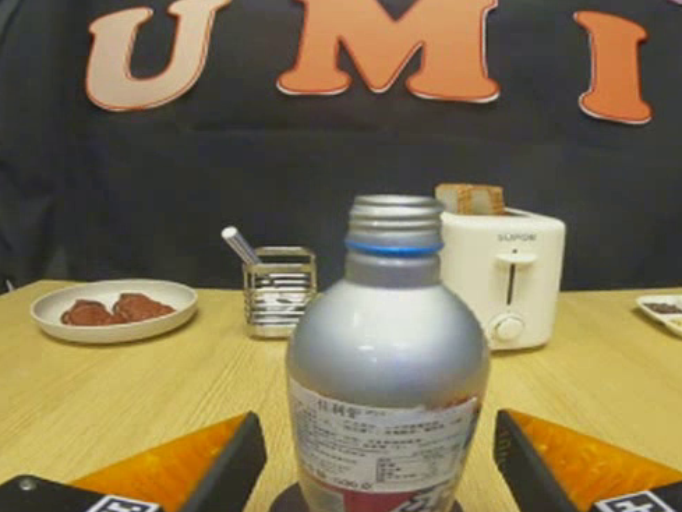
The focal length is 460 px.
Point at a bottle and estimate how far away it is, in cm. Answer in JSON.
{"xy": [388, 355], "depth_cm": 13.3}
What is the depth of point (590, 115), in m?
0.675
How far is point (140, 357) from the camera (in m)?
0.393
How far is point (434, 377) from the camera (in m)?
0.133
